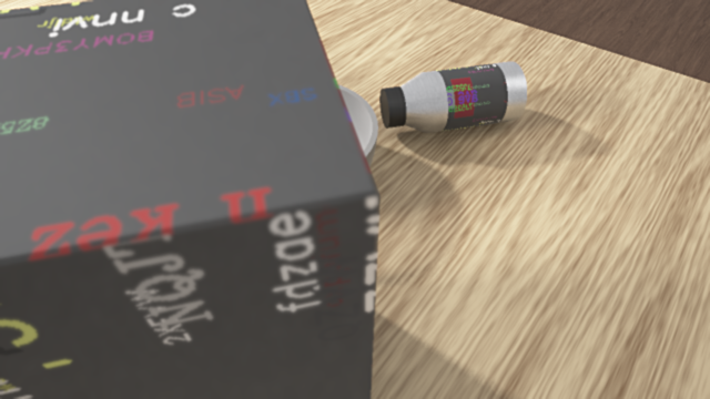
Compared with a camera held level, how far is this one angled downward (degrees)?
48
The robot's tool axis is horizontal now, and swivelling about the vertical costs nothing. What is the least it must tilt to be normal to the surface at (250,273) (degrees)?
0
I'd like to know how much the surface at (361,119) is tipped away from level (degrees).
82
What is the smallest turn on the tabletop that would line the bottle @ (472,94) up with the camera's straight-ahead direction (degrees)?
79
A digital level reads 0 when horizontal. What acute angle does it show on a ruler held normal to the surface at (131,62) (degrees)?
90
